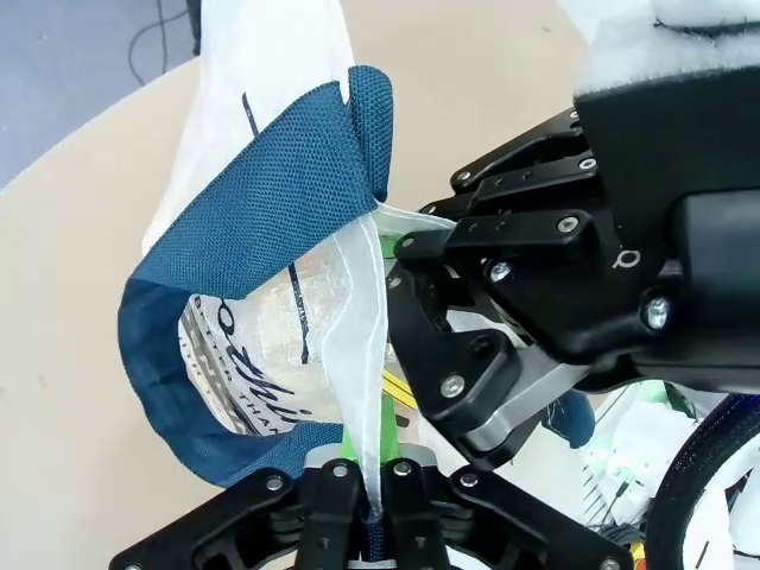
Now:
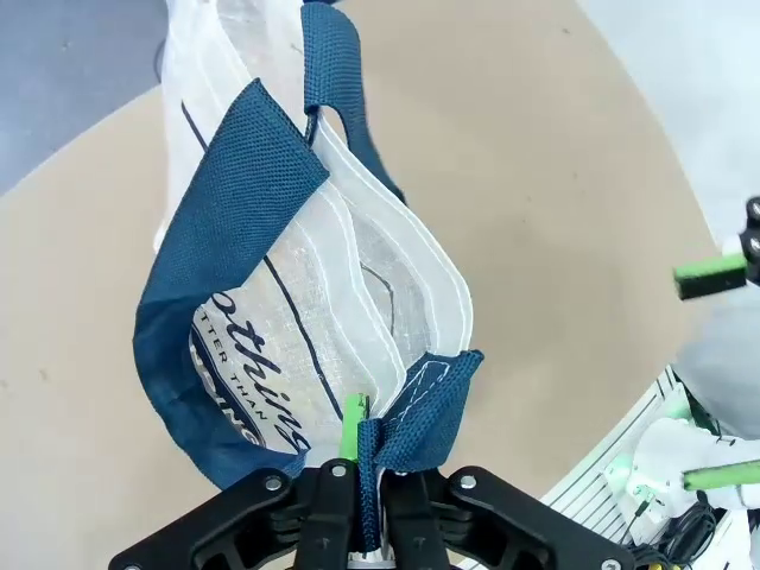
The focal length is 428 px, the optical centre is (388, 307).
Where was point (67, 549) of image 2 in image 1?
[71, 554]
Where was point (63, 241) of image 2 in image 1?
[55, 247]
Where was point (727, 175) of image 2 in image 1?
hidden
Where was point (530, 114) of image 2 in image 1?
[511, 113]
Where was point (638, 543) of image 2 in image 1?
[619, 522]
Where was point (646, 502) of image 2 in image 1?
[626, 483]
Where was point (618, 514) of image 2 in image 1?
[598, 495]
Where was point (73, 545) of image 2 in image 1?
[77, 550]
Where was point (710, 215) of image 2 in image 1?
hidden
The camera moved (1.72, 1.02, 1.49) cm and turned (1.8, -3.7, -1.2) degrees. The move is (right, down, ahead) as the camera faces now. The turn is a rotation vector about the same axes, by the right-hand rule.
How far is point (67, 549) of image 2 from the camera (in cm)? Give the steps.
In image 1: (71, 554)
Lens distortion: too large to triangulate
Depth by eye ≈ 31.3 cm
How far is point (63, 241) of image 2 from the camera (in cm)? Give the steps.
In image 1: (55, 247)
Lens distortion: too large to triangulate
Depth by eye ≈ 33.5 cm
